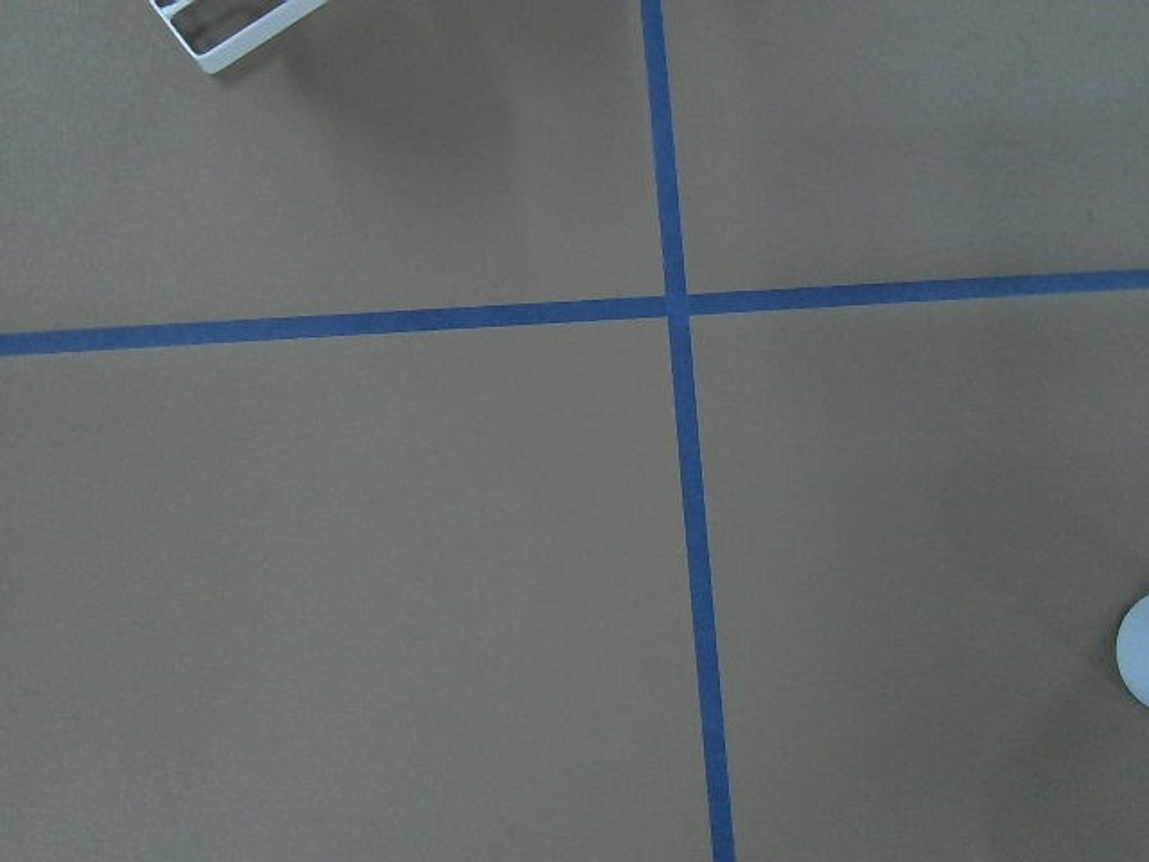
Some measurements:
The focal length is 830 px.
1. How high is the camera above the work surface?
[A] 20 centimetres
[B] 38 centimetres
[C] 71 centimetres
[B]
